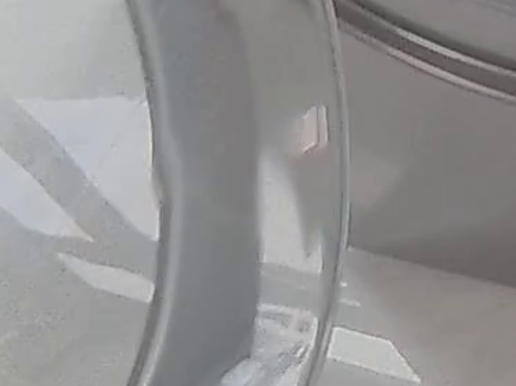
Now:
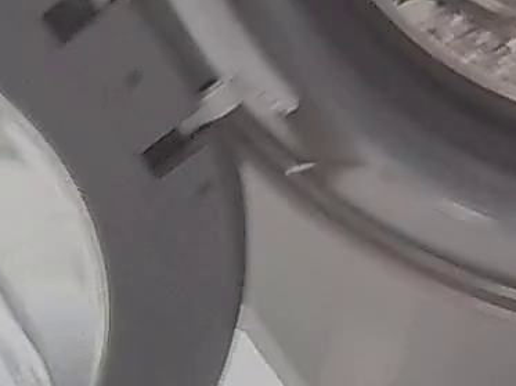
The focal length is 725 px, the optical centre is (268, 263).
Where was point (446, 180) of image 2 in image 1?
out of view
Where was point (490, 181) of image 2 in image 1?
out of view
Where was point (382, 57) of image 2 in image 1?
out of view
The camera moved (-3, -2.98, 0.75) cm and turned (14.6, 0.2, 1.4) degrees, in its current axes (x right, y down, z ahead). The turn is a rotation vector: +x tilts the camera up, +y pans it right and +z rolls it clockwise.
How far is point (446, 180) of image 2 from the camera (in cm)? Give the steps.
Match in image 1: out of view, so can't triangulate
Estimated depth ≈ 35.2 cm
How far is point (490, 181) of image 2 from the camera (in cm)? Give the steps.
Match in image 1: out of view, so can't triangulate
Estimated depth ≈ 34.7 cm
